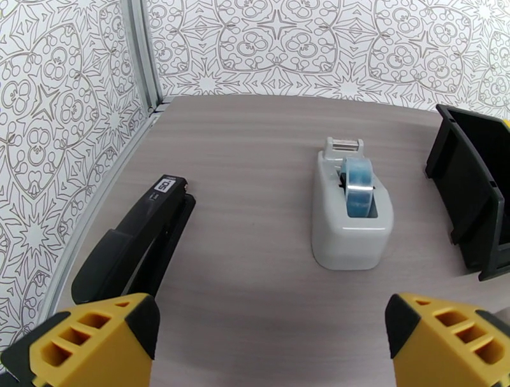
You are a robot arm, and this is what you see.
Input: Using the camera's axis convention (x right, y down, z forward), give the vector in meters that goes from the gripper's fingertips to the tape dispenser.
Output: (0.060, -0.039, 0.092)
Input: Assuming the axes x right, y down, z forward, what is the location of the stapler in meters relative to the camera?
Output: (-0.084, 0.037, 0.160)
